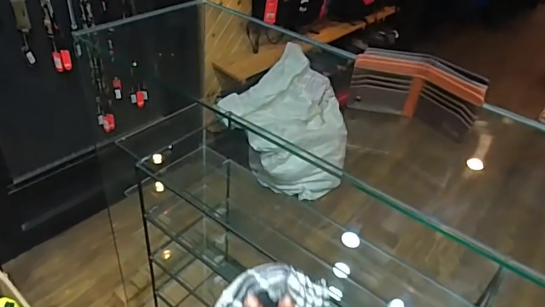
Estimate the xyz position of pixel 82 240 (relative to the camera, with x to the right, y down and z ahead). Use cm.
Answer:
(-78.6, 35.8, 172.9)

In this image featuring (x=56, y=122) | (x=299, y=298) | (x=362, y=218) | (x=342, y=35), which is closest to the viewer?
(x=299, y=298)

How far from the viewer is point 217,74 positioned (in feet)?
6.751

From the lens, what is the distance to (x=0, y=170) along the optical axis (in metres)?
1.459

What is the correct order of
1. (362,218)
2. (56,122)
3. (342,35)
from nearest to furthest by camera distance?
(56,122) < (362,218) < (342,35)

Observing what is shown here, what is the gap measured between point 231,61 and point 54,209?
41.19 inches

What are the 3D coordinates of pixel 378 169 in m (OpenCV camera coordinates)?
(0.562, 0.084, 2.212)

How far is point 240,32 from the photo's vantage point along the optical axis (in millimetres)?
2115

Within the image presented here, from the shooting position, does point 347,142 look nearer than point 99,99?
No

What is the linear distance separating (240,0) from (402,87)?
1.509 m

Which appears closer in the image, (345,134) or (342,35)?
(345,134)

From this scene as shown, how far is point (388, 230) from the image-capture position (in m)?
2.037

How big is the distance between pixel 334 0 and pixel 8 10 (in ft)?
5.426

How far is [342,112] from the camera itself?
2.268 meters

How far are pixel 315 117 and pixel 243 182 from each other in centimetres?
56.9

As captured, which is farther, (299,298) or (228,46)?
(228,46)

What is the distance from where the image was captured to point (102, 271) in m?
1.698

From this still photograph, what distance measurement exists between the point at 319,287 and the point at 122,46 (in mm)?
1414

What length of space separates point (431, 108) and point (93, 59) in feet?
4.333

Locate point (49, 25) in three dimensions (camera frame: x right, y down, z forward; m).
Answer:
(-0.748, -0.430, 1.402)

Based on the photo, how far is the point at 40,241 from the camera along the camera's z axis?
1.690 meters

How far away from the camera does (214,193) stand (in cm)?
147.8

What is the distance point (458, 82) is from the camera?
67.9 centimetres
